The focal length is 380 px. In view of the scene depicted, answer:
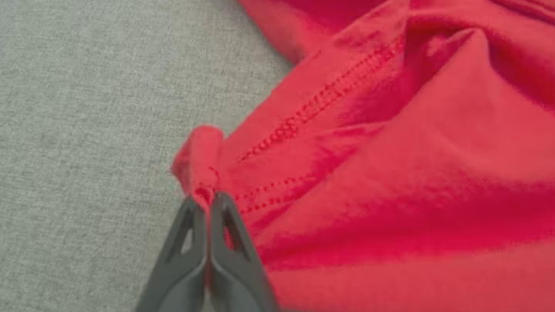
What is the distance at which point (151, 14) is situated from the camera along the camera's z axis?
0.680 feet

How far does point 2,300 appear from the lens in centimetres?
11.4

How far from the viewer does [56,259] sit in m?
0.124

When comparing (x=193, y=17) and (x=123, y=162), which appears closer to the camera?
(x=123, y=162)

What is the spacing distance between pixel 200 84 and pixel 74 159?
67mm

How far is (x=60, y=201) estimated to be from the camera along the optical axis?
13.6cm

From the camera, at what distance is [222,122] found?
16.6 cm

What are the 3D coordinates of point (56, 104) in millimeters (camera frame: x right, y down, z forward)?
(-102, -25, 162)

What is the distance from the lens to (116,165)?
148 mm

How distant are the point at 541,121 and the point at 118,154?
0.164m

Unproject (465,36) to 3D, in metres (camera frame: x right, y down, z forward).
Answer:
(0.072, -0.046, 0.167)

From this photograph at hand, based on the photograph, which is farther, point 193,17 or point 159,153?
point 193,17

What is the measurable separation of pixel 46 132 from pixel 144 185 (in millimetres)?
54

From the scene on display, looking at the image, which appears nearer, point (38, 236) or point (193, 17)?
point (38, 236)

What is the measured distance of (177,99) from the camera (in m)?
0.171

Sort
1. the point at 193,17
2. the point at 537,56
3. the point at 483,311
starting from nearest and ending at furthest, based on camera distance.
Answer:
the point at 483,311 < the point at 537,56 < the point at 193,17

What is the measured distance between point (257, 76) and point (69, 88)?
9.1 centimetres

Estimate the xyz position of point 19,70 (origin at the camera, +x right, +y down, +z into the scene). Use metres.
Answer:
(-0.130, -0.045, 0.174)

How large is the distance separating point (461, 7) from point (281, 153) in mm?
110

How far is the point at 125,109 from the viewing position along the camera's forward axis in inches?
6.50

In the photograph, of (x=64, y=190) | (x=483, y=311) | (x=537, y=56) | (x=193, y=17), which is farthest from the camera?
(x=193, y=17)

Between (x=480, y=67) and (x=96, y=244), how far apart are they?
15.4 cm

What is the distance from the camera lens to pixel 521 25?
0.579ft
